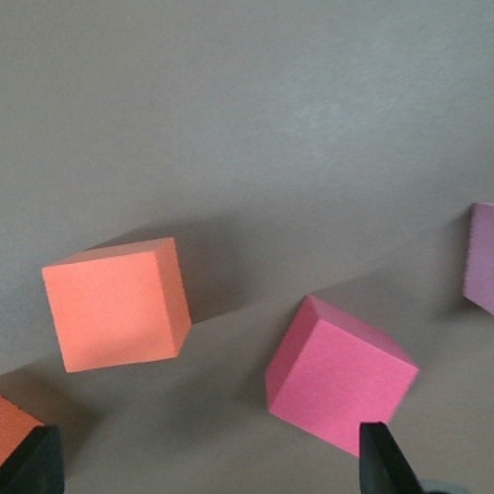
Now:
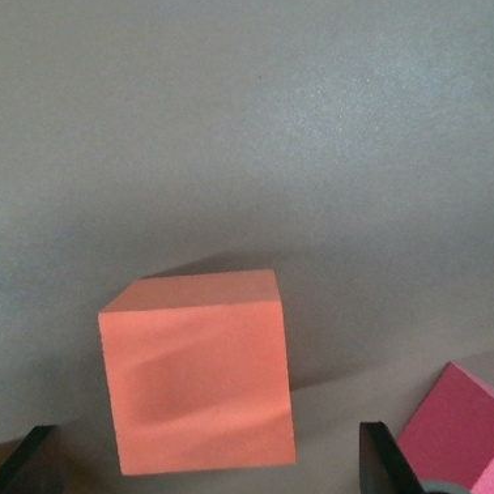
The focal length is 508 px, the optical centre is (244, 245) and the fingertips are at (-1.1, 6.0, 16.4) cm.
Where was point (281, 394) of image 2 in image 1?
[162, 311]
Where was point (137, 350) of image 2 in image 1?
[69, 291]
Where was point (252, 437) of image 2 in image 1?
[146, 341]
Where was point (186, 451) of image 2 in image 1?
[105, 353]
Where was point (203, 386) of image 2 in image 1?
[112, 311]
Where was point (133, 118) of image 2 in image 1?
[67, 139]
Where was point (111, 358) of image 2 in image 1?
[53, 297]
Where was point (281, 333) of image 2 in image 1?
[159, 272]
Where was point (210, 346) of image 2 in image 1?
[115, 284]
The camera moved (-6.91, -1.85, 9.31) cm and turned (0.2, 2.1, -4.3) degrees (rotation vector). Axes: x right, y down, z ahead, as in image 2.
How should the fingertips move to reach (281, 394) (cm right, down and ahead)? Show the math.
Match in image 1: (162, 311)
Lens distortion: small
Corrected for the turn = (162, 311) rotated by (-0.2, -2.1, 4.3) degrees = (138, 306)
Parallax in x = 138 - 281 = -143 px
Pixels from centre = 138 - 244 = -106 px
Depth = (focal length * move right - pixels from centre * move ahead) / parallax = (508 * (-6.91) - (-106) * 9.31) / (-143) = (-3510.28 - (-986.86)) / (-143) = -2523.42 / (-143) = 17.6 cm
Right of the camera = (x - centre x) * depth / focal length = (281 - 244) * 17.6 / 508 = 1.3 cm
Down from the camera = (y - centre y) * depth / focal length = (394 - 245) * 17.6 / 508 = 5.2 cm
Offset = (right, down, depth) - fingertips = (1.3, 5.2, 17.6) - (-1.1, 6.0, 16.4) = (2.4, -0.8, 1.2) cm
Between the fingers? maybe
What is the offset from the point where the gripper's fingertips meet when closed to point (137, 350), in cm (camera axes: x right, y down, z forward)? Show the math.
Match in image 1: (69, 291)
Lens distortion: small
Corrected for the turn = (69, 291) rotated by (-0.2, -2.1, 4.3) degrees = (45, 279)
Parallax in x = 45 - 137 = -92 px
Pixels from centre = 45 - 244 = -199 px
Depth = (focal length * move right - pixels from centre * move ahead) / parallax = (508 * (-6.91) - (-199) * 9.31) / (-92) = (-3510.28 - (-1852.69)) / (-92) = -1657.59 / (-92) = 18.0 cm
Right of the camera = (x - centre x) * depth / focal length = (137 - 244) * 18.0 / 508 = -3.8 cm
Down from the camera = (y - centre y) * depth / focal length = (350 - 245) * 18.0 / 508 = 3.7 cm
Offset = (right, down, depth) - fingertips = (-3.8, 3.7, 18.0) - (-1.1, 6.0, 16.4) = (-2.7, -2.3, 1.6) cm
Between the fingers? no
